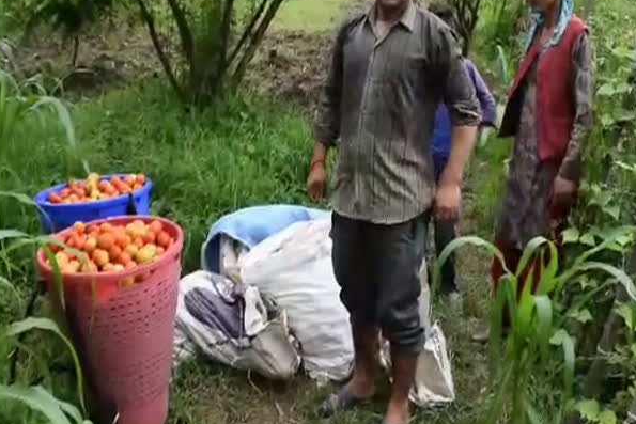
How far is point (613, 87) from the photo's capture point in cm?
317

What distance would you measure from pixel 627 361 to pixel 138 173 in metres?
2.89

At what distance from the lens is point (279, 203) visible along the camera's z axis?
4.63 m

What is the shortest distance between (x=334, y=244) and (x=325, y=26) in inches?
245

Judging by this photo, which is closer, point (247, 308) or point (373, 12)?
point (373, 12)

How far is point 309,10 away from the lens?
966 centimetres

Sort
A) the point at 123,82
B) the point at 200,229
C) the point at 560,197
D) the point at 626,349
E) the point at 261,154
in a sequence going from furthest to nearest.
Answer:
the point at 123,82
the point at 261,154
the point at 200,229
the point at 560,197
the point at 626,349

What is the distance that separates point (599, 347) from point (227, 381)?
1.30m

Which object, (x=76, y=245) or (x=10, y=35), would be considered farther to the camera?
(x=10, y=35)

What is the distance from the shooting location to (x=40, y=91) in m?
4.01

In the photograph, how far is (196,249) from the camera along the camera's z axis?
4.17 meters

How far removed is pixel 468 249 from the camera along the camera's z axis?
452 cm

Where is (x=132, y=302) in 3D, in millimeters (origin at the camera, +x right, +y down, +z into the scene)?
(-539, 263, 2764)

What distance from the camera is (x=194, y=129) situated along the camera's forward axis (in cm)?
542

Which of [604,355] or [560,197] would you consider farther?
[560,197]

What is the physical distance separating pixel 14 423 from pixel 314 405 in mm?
1147

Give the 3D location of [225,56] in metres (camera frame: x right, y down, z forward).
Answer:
(-0.57, -0.96, 5.84)

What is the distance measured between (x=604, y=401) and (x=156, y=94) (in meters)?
3.96

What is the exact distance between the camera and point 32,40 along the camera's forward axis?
7283 millimetres

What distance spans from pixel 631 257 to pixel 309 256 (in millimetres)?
1239

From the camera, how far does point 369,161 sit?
9.24ft

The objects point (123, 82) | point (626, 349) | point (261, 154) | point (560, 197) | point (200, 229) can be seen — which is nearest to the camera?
point (626, 349)

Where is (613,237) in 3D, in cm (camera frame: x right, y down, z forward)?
(70, 6, 228)
